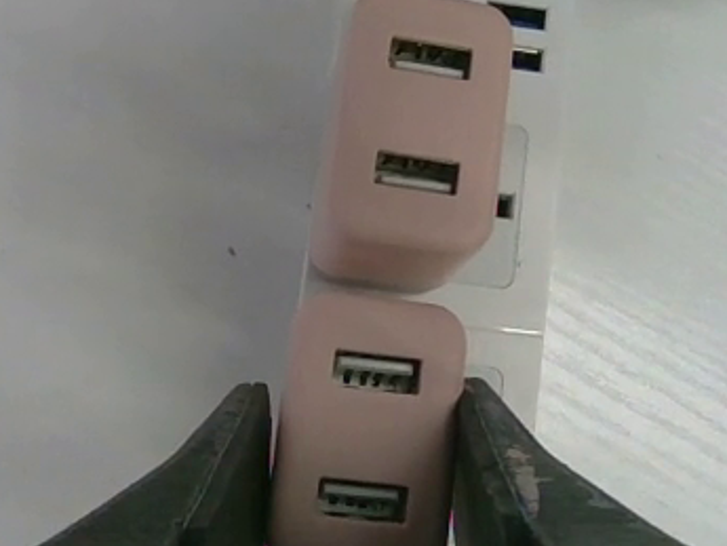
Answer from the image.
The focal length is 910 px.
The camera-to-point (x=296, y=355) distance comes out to 5.1 inches.
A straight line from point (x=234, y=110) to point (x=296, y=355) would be 3.9 inches long.
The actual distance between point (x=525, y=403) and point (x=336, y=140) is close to 2.7 inches.
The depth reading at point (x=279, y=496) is 4.9 inches.
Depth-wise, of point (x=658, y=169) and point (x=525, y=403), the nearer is point (x=525, y=403).
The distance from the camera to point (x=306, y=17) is 8.6 inches.
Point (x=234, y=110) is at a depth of 8.4 inches.
